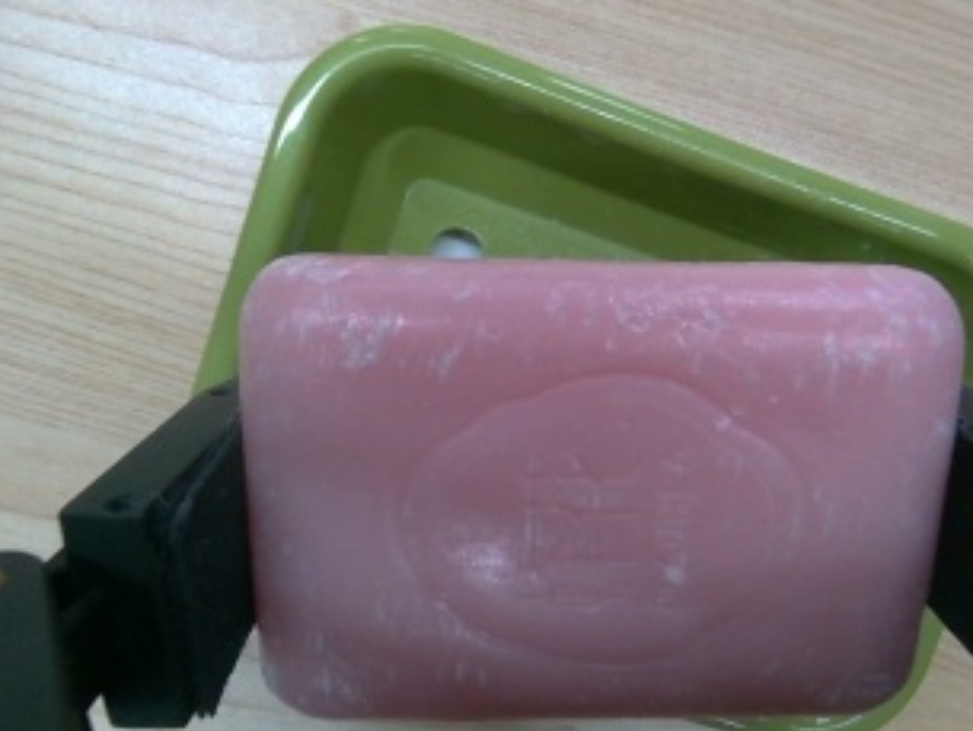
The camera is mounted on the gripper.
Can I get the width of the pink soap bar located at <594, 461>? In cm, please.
~5 centimetres

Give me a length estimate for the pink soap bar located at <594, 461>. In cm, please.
~7 centimetres

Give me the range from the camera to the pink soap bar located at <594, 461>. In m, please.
~0.07 metres

